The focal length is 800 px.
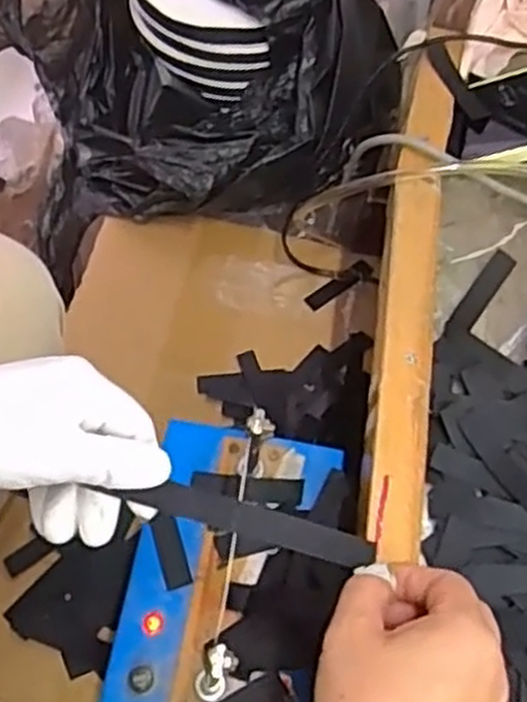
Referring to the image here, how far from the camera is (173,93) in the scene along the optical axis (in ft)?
2.522

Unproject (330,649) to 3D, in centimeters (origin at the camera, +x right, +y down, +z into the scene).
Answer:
(2.7, 12.0, 33.1)

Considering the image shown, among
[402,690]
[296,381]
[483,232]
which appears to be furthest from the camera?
[296,381]

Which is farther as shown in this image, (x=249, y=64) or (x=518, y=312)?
(x=249, y=64)

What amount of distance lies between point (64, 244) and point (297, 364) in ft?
0.847

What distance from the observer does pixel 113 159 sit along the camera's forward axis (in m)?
0.736

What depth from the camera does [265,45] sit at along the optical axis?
0.729m

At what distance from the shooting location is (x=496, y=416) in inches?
18.13

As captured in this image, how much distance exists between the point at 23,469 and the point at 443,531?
0.218 metres

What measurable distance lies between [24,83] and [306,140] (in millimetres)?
662

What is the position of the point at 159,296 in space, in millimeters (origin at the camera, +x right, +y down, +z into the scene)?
(-90, -47, 696)

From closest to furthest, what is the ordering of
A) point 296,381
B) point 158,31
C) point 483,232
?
point 483,232
point 296,381
point 158,31

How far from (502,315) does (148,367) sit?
29.7 cm

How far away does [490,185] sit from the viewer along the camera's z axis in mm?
521

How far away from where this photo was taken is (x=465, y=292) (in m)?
0.502

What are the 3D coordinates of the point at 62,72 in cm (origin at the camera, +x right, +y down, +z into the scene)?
(-21.6, -30.0, 85.1)

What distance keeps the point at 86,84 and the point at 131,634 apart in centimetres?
54.4

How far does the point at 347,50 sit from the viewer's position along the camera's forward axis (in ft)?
2.362

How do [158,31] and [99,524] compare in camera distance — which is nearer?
[99,524]

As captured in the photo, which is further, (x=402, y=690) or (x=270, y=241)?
(x=270, y=241)

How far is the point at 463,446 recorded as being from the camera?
17.89 inches

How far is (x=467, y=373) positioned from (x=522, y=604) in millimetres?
129

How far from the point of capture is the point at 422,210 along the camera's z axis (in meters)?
0.501
